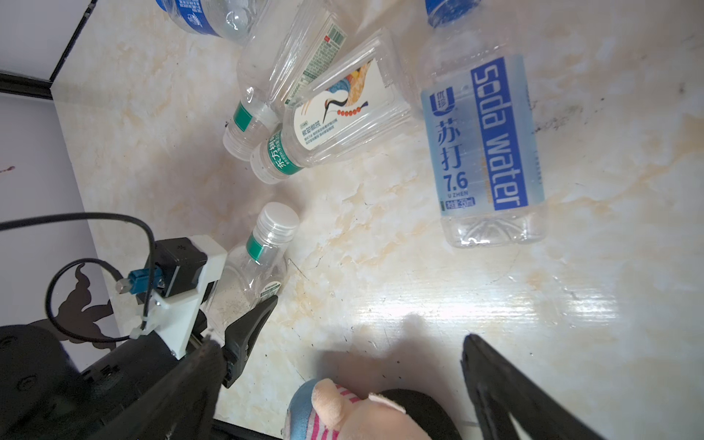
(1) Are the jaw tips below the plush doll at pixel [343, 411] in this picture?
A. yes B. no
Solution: B
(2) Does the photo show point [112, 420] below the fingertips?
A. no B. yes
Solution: B
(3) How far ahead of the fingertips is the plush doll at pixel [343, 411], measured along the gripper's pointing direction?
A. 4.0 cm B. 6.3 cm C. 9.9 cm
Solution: B
